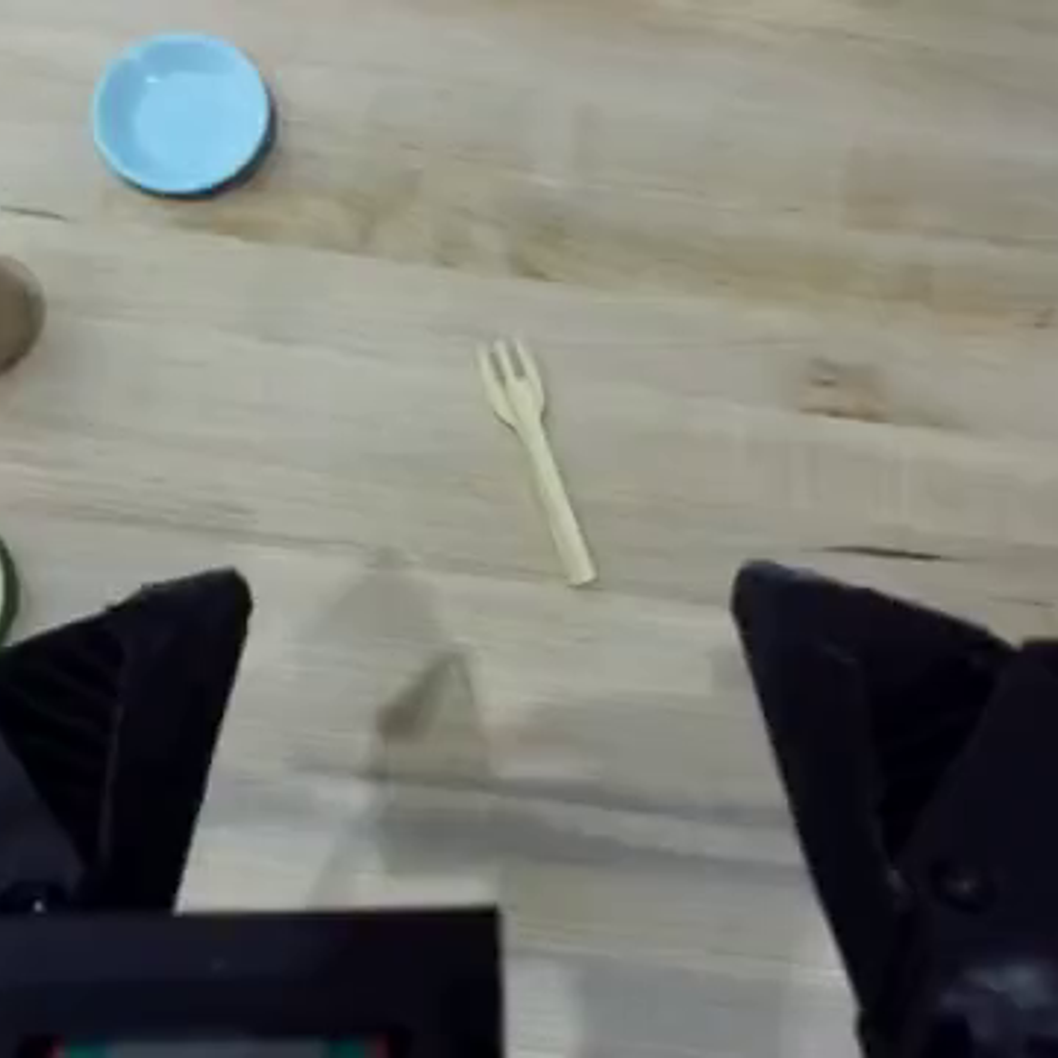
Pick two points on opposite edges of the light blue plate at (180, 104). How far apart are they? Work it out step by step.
Real size ≈ 8.0 cm
Edge pixels: (92, 116), (271, 116)
Size in the image = 271 − 92 = 179 px
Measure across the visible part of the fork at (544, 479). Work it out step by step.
Real size ≈ 11.1 cm
Edge pixels: (499, 342), (579, 582)
Size in the image = √((579 − 499)² + (582 − 342)²) = 253 px
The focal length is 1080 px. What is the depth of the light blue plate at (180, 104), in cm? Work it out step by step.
Depth = focal length × real size ÷ size in the image = 1080 × 8.0 ÷ 179 = 48.3 cm
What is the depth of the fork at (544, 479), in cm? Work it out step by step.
Depth = focal length × real size ÷ size in the image = 1080 × 11.1 ÷ 253 = 47.4 cm
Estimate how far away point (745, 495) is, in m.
0.467
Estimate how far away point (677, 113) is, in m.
0.502
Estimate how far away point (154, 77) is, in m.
0.492
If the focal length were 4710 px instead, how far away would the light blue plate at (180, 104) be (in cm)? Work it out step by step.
Depth = focal length × real size ÷ size in the image = 4710 × 8.0 ÷ 179 = 210.5 cm
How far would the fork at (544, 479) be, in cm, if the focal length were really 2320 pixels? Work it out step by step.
Depth = focal length × real size ÷ size in the image = 2320 × 11.1 ÷ 253 = 101.8 cm
